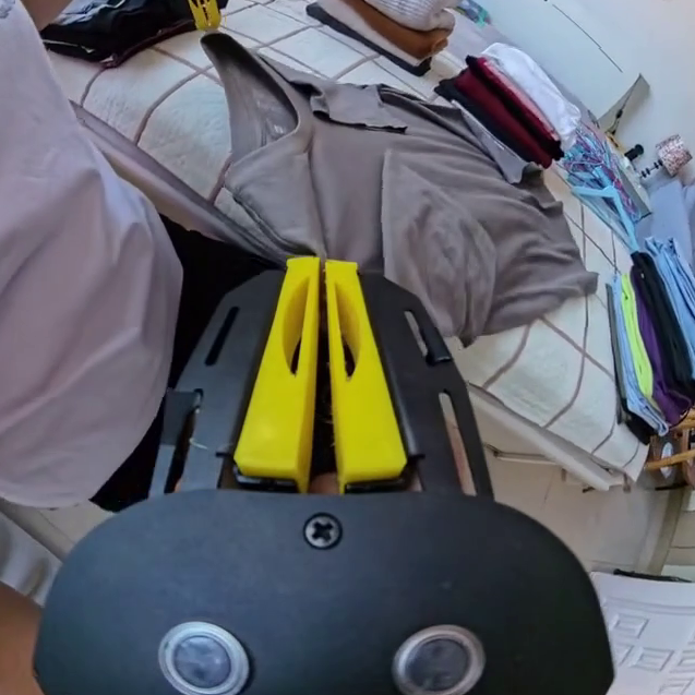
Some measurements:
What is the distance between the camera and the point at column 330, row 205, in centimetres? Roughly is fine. 38 cm
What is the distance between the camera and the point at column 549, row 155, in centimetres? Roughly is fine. 54 cm
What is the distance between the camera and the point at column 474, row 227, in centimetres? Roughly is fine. 47 cm
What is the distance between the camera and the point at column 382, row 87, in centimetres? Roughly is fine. 47 cm
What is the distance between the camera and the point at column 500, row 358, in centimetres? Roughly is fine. 48 cm
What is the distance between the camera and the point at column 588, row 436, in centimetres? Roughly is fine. 53 cm
